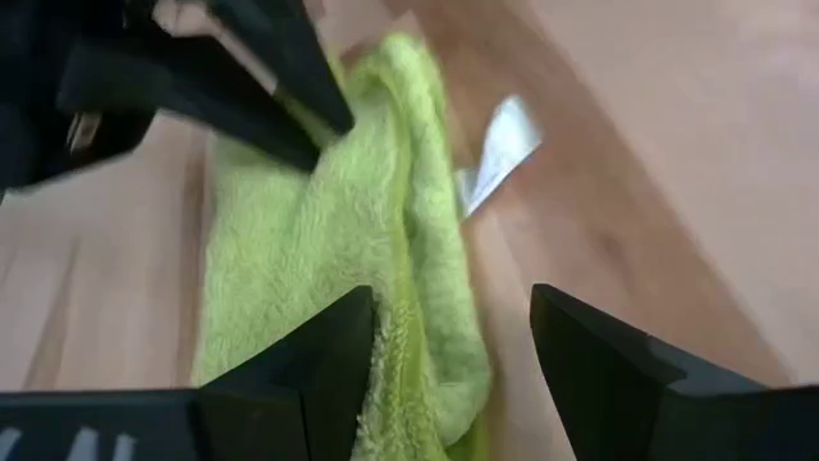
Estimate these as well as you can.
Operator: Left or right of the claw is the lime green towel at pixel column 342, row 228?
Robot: left
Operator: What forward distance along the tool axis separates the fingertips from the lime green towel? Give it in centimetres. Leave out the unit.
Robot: 2.7
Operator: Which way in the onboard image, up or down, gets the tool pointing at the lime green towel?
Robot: up
